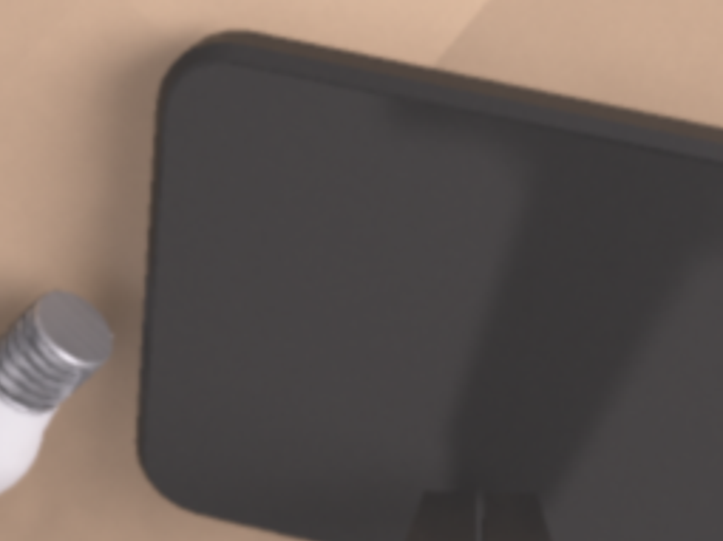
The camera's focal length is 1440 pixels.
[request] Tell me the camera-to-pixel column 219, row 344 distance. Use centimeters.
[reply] It's about 18.3 centimeters away.
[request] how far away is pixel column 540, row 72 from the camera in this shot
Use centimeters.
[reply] 16.6 centimeters from the camera.
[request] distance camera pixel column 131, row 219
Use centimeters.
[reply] Estimated at 18.8 centimeters.
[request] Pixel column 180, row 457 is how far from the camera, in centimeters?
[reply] I'd say 19.3 centimeters.
